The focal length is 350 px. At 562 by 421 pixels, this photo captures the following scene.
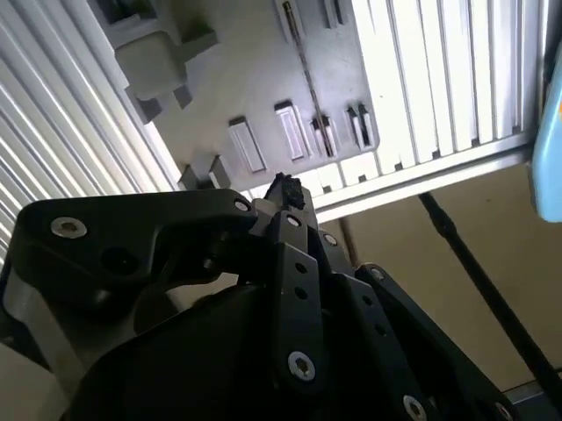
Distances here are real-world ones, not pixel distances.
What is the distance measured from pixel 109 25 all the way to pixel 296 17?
0.14 meters

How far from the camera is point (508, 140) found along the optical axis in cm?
35.1

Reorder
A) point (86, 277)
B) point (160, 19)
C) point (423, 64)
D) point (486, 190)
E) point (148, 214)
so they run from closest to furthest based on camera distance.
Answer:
point (86, 277) < point (148, 214) < point (160, 19) < point (423, 64) < point (486, 190)

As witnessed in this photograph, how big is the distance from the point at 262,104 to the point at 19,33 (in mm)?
221

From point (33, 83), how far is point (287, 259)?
1.170ft

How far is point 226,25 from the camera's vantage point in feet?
0.97

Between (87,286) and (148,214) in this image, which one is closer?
(87,286)

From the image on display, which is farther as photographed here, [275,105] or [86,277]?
[275,105]

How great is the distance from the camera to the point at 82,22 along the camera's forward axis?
298mm

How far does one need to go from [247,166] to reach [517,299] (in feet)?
5.00

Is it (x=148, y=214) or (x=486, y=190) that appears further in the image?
(x=486, y=190)

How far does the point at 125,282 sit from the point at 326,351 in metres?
0.04

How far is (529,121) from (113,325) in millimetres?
407

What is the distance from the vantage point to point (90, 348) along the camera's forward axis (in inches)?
2.46

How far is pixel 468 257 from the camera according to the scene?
0.61 metres

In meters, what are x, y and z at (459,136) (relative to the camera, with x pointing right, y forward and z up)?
(0.183, 0.351, 0.075)

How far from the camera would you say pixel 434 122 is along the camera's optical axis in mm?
347

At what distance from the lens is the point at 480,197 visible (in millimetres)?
1270

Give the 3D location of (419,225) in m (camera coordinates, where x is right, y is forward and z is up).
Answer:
(0.541, 1.346, -0.062)

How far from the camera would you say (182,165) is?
365mm

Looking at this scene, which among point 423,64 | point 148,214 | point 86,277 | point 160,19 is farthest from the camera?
point 423,64

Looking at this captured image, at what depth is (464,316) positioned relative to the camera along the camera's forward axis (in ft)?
4.81

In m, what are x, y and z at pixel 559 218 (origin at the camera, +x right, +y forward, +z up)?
(0.285, 0.351, -0.009)
